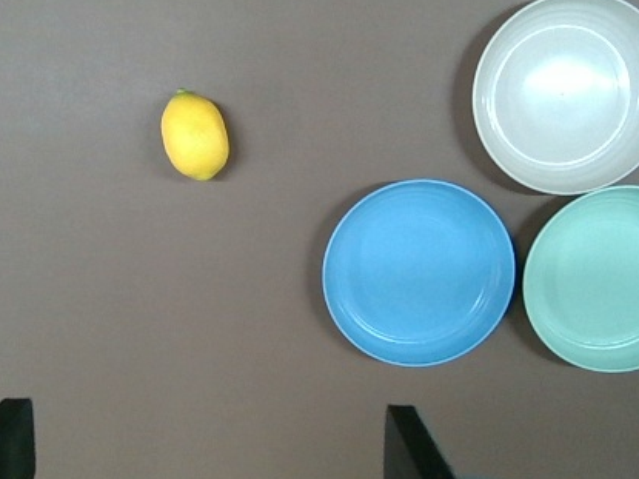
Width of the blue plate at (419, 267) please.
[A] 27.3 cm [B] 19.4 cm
B
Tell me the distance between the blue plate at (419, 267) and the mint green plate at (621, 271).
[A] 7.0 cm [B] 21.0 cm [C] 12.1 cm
B
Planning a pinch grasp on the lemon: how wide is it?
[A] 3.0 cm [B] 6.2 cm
B
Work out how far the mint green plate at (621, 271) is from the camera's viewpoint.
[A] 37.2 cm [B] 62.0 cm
B
